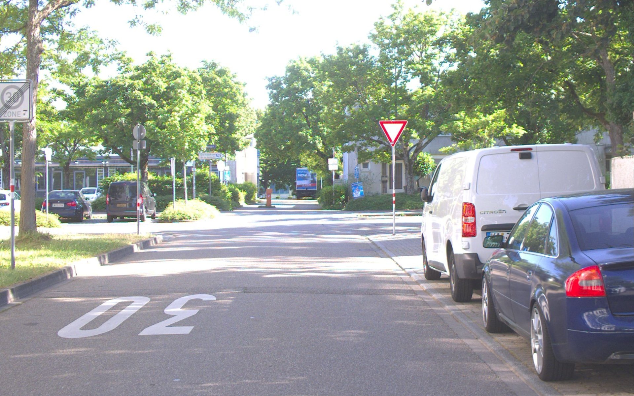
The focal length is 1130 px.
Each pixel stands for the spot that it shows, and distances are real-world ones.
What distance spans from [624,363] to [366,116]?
172 ft

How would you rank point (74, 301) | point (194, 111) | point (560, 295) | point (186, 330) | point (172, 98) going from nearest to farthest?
point (560, 295)
point (186, 330)
point (74, 301)
point (194, 111)
point (172, 98)

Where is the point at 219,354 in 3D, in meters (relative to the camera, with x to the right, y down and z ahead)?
(-0.84, 1.41, 9.99)

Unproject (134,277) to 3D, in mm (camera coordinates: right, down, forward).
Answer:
(-2937, 1348, 18472)

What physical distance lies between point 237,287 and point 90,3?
10558 mm

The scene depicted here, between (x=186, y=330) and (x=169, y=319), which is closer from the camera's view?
(x=186, y=330)

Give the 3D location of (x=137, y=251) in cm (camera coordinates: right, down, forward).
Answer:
(-387, 125, 2471)

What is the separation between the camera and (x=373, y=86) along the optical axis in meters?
58.4

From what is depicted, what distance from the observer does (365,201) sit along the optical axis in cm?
5867

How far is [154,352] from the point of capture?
10239mm

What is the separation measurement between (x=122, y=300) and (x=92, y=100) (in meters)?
42.0

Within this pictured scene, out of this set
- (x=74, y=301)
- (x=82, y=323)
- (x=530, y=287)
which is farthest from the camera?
(x=74, y=301)

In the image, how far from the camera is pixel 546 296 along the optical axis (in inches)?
337

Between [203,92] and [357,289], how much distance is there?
44549 mm

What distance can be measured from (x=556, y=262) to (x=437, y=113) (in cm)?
5227

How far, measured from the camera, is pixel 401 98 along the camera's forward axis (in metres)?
59.2

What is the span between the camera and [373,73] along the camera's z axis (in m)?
58.5

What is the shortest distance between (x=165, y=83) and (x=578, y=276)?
158ft

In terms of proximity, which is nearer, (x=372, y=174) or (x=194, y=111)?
(x=194, y=111)

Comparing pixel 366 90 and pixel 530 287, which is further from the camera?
pixel 366 90

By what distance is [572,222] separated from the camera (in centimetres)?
876

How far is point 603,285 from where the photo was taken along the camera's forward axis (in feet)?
25.6

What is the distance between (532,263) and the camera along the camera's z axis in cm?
937
